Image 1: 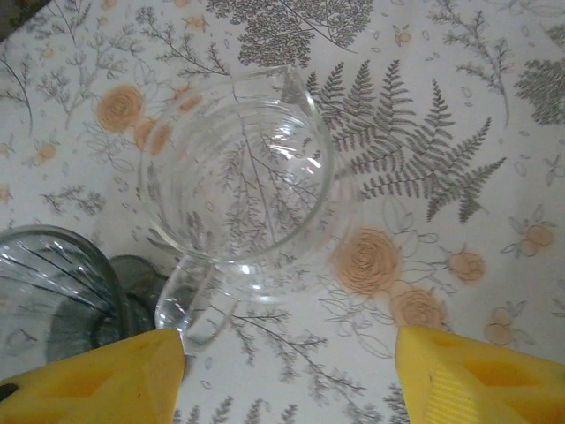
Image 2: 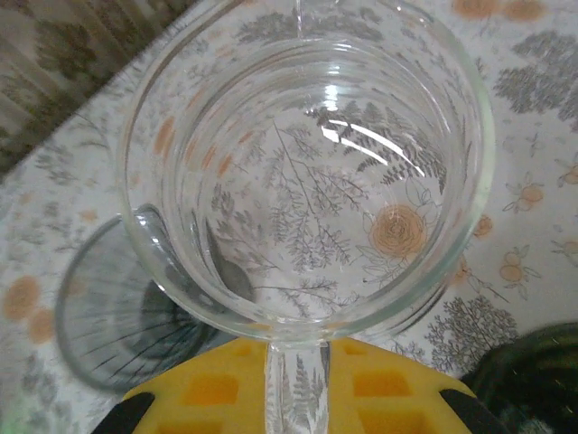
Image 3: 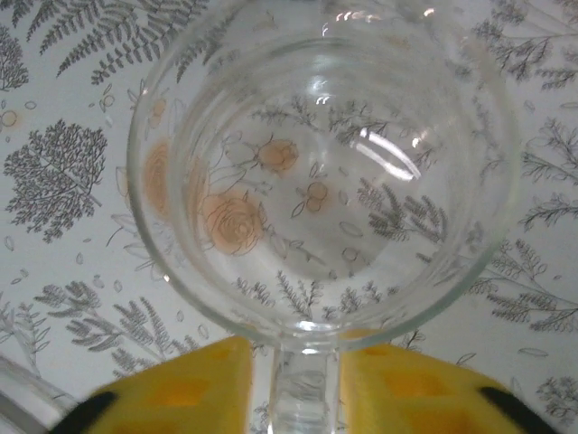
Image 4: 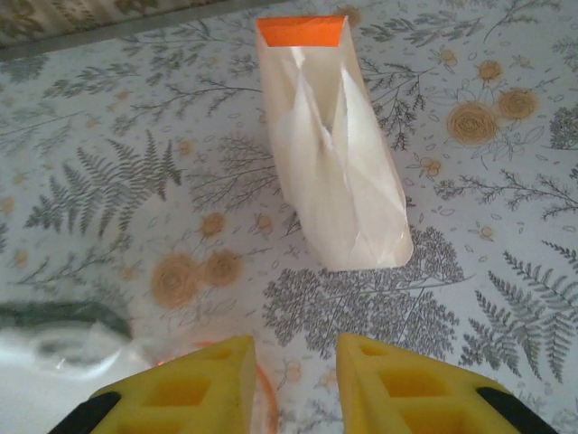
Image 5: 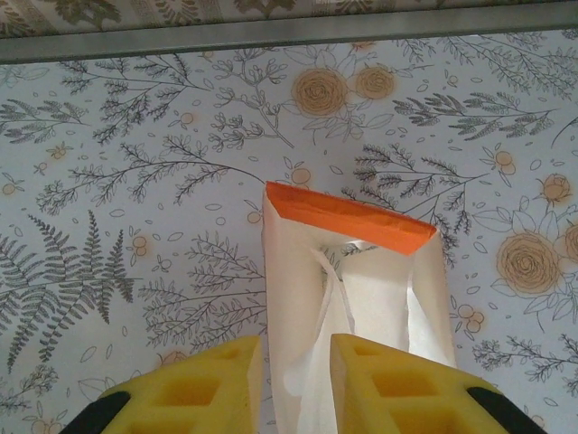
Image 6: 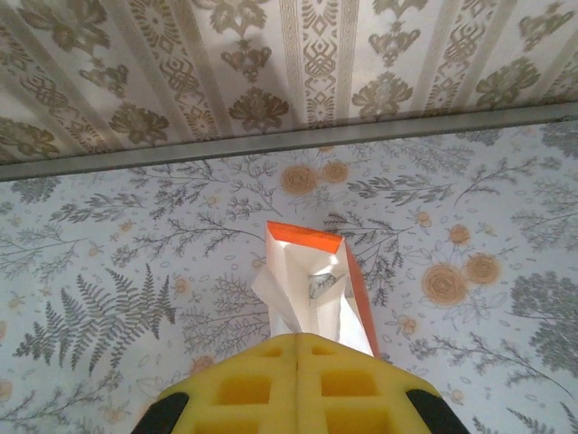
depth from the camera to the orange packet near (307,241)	8.7 inches
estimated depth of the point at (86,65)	13.2 inches
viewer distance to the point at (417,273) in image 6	13.3 inches
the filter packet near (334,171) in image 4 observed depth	7.6 inches
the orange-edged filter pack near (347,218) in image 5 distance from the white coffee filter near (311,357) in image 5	1.8 inches
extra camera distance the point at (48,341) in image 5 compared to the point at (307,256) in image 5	4.4 inches
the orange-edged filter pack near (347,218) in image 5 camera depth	4.1 inches
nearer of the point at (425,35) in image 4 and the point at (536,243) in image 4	the point at (536,243) in image 4
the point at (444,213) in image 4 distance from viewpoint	11.0 inches
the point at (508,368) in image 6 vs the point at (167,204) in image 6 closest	the point at (508,368) in image 6
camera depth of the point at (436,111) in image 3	6.5 inches
